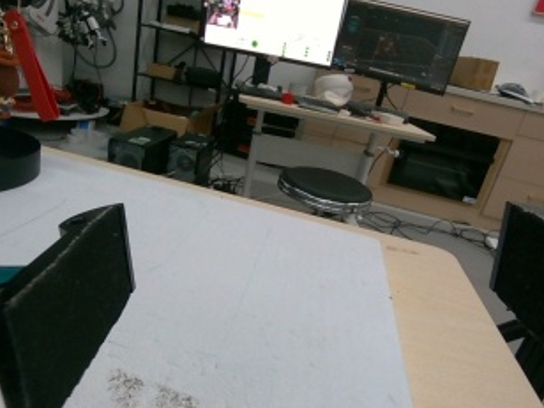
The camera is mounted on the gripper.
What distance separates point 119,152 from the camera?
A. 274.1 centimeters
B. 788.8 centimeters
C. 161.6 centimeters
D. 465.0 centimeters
C. 161.6 centimeters
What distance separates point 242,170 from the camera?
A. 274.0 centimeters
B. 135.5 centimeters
A. 274.0 centimeters
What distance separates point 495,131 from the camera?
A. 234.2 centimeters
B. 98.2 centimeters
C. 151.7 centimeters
A. 234.2 centimeters
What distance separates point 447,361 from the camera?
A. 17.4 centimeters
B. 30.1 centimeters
B. 30.1 centimeters
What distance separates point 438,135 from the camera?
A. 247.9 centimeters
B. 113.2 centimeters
A. 247.9 centimeters
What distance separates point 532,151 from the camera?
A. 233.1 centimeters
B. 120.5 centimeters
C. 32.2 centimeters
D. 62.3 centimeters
A. 233.1 centimeters
